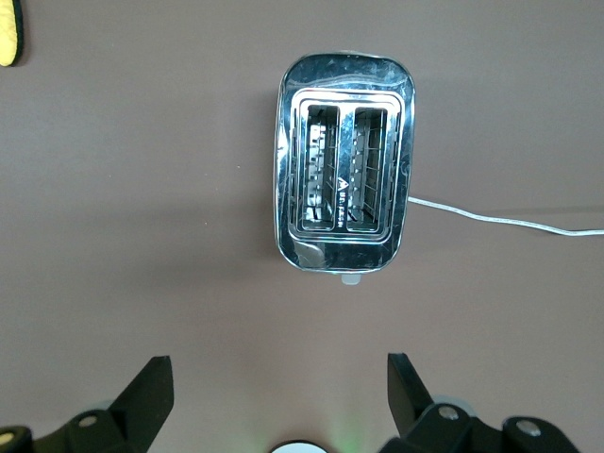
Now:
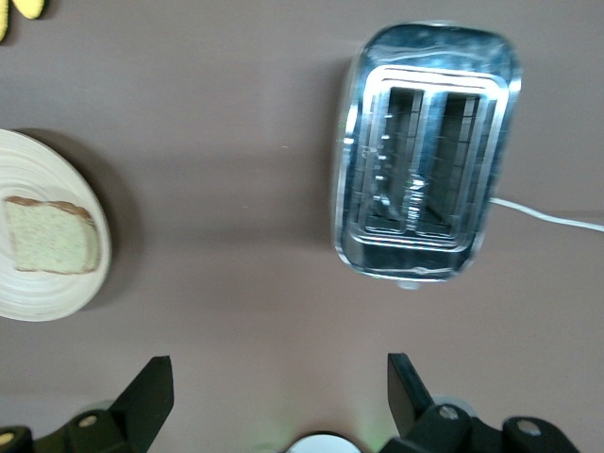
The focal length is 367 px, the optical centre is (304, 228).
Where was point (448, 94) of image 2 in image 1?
[359, 109]
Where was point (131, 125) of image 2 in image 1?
[98, 156]
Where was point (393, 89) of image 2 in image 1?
[311, 107]
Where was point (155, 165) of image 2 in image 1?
[121, 190]
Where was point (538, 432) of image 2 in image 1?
on the gripper
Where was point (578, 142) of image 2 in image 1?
[496, 149]
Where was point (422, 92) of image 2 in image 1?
[336, 108]
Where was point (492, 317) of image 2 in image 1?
[442, 313]
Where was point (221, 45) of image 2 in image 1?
[176, 82]
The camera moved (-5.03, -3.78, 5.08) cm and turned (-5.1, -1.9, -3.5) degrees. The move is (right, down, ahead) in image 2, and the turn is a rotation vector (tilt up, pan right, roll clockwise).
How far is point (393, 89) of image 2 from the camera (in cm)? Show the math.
Match in image 1: (311, 107)
Lens distortion: small
Corrected for the turn = (311, 107) rotated by (5.1, 1.9, 3.5) degrees = (332, 70)
Shift in x = 332 − 393 = -61 px
Pixels from centre = 332 − 304 = 28 px
Depth = (focal length × move right − pixels from centre × move ahead) / shift = (367 × (-5.03) − 28 × 5.08) / (-61) = (-1846.01 − 142.24) / (-61) = -1988.25 / (-61) = 32.6 cm
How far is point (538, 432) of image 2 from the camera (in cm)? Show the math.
Match in image 1: it moves with the camera, so can't triangulate
Depth ≈ 9.2 cm
